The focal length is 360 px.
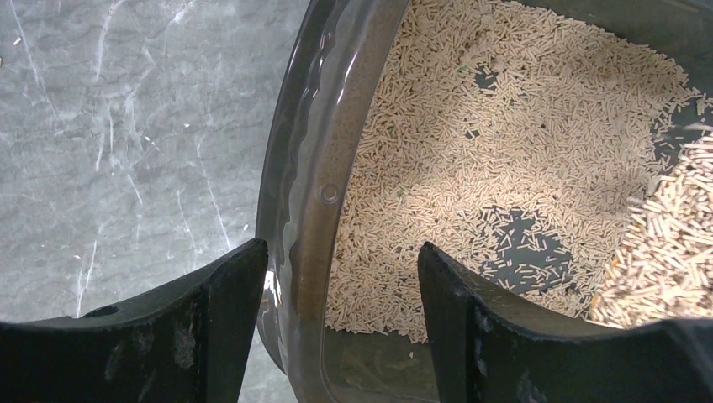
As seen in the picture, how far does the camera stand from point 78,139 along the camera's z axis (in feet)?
0.739

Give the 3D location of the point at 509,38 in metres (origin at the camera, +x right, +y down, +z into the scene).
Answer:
(0.093, -0.100, 0.218)

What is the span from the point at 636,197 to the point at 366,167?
7.82 inches

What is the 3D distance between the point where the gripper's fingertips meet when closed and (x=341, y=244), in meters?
0.081

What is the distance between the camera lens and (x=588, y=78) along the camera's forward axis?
0.230m

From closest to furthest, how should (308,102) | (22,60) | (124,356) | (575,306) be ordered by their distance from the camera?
(124,356) → (308,102) → (22,60) → (575,306)

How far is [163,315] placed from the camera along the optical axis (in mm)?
72

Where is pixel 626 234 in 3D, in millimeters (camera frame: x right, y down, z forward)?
(199, 23, 263)

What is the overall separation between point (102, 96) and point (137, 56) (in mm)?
33

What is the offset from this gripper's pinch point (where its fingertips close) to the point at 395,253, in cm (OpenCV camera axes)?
(3.3, 1.7, 9.7)

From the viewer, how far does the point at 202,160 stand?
234 millimetres

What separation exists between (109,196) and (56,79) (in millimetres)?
76

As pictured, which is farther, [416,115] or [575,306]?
[575,306]

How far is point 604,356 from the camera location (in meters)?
0.043

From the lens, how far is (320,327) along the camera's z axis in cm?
14.0

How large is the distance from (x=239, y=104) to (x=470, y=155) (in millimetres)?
152

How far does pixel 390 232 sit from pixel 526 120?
0.114 m

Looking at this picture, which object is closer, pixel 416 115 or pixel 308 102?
pixel 308 102

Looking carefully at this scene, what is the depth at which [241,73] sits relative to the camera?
8.83 inches

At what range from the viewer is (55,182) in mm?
230

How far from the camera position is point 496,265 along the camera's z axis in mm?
259

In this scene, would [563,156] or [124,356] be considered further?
[563,156]

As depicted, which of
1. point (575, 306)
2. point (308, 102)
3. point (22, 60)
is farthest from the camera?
point (575, 306)

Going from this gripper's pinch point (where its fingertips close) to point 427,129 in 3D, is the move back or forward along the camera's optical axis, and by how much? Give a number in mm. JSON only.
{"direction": "forward", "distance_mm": 76}

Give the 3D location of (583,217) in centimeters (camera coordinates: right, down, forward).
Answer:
(16.2, 1.0, 25.6)

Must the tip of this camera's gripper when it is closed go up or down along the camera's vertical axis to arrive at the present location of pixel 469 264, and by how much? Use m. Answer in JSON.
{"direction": "down", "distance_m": 0.025}

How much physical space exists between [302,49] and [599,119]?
210mm
